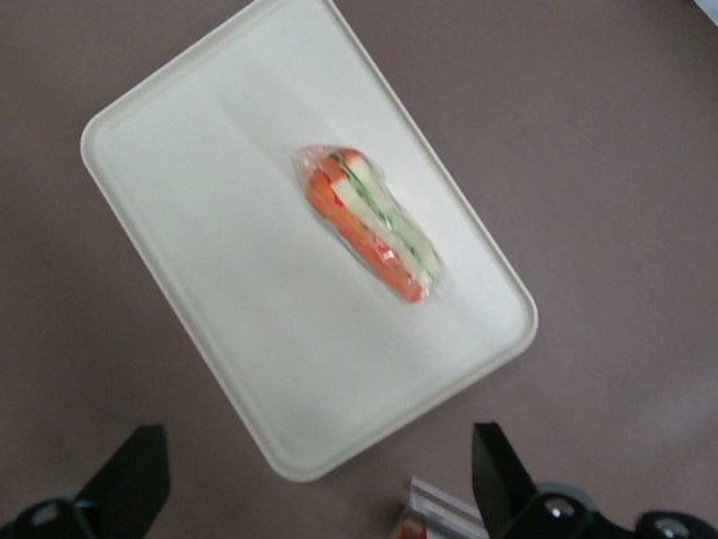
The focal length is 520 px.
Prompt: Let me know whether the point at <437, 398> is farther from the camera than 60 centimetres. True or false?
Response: False.

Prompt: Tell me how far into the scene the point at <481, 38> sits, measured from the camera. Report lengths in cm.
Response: Roughly 43.9 centimetres.

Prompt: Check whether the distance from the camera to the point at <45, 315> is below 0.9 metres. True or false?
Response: True.

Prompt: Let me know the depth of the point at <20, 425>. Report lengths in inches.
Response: The point at <20, 425> sits about 19.2 inches away.

